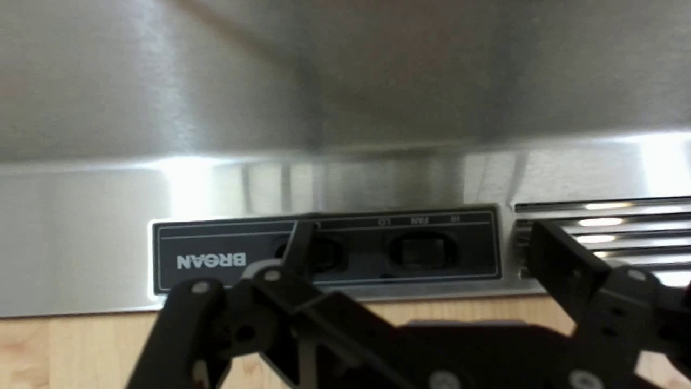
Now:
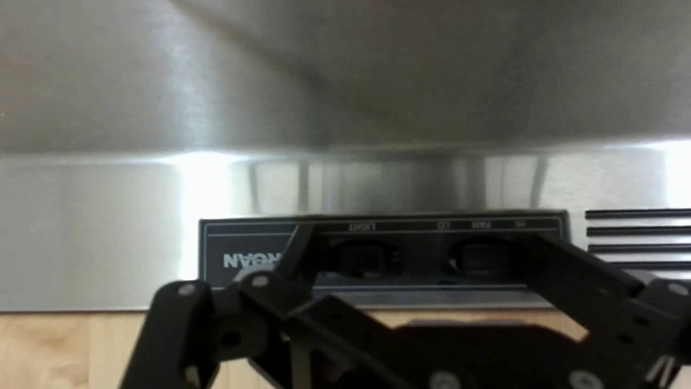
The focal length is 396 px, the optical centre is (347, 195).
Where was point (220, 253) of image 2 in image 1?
[174, 255]
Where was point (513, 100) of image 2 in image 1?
[437, 104]
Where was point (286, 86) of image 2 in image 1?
[223, 96]
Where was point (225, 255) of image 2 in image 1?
[178, 257]
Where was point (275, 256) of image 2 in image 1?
[226, 256]
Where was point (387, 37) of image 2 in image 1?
[308, 51]
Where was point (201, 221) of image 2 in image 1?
[155, 225]
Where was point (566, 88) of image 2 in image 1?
[482, 93]
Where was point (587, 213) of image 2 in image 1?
[516, 206]
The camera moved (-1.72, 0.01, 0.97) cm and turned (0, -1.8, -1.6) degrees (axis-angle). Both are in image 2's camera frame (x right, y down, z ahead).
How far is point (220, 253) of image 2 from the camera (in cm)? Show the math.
Same point in image 1: (174, 255)
Lens distortion: small
With the camera's turn undone = (174, 255) rotated by (0, 1.8, 1.6) degrees = (187, 250)
Disparity in x = 187 - 220 = -33 px
Pixels from centre = 187 - 347 = -160 px
Depth = (focal length · move right - pixels from centre · move ahead) / disparity = (396 · (-1.72) - (-160) · 0.97) / (-33) = (-681.12 - (-155.2)) / (-33) = -525.92 / (-33) = 15.9 cm
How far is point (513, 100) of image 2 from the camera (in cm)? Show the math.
Same point in image 1: (437, 104)
Lens distortion: small
With the camera's turn undone = (437, 104) rotated by (0, 1.8, 1.6) degrees = (453, 106)
Disparity in x = 453 - 513 = -60 px
Pixels from centre = 453 - 347 = 106 px
Depth = (focal length · move right - pixels from centre · move ahead) / disparity = (396 · (-1.72) - 106 · 0.97) / (-60) = (-681.12 - 102.82) / (-60) = -783.94 / (-60) = 13.1 cm
